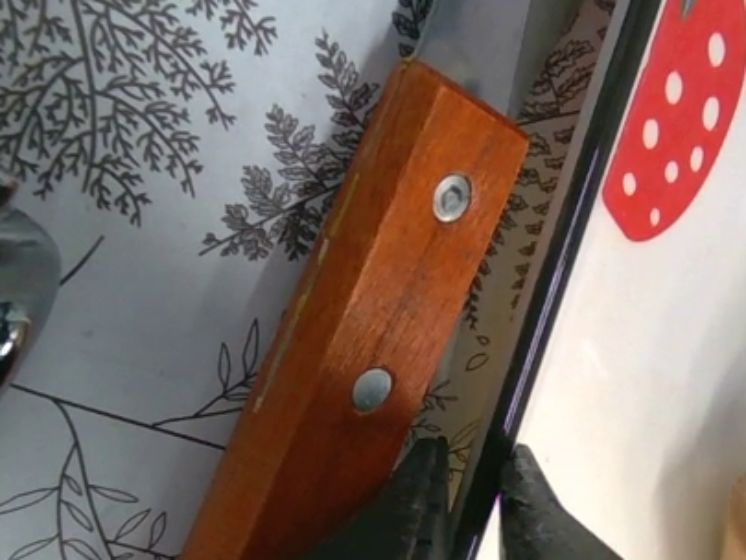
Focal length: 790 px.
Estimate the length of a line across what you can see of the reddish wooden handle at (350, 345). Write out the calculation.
Real size ≈ 2.6 cm
Opposite edges: (284, 317), (430, 380)
Size in the image = √((430 - 284)² + (380 - 317)²) = 159 px
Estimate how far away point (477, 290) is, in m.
0.140
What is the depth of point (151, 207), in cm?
10.2
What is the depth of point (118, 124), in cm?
9.5
